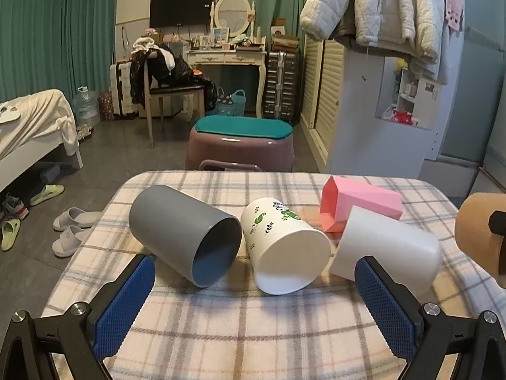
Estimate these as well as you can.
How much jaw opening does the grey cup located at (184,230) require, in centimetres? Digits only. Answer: 6.6
